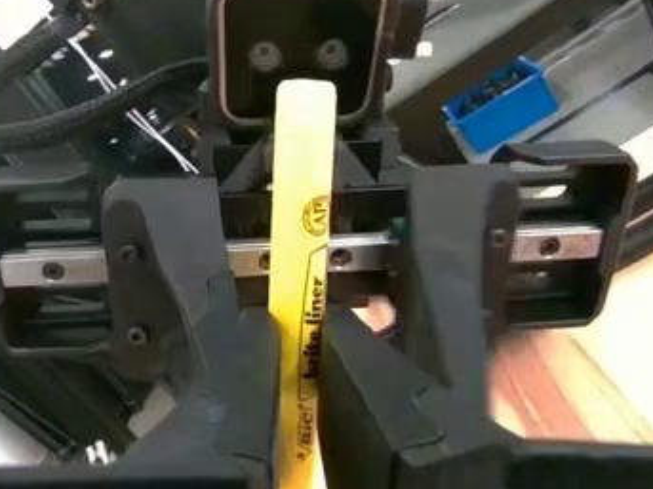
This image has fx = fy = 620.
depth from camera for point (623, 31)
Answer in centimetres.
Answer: Depth: 319.4 centimetres.
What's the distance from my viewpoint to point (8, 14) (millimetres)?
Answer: The camera is 3180 millimetres from point (8, 14).
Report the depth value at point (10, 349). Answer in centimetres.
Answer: It's about 16.8 centimetres away.
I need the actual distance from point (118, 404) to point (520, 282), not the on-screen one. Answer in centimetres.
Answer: Around 49.8 centimetres.
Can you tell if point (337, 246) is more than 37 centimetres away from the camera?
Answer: nope
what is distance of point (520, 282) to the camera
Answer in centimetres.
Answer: Roughly 20.7 centimetres.
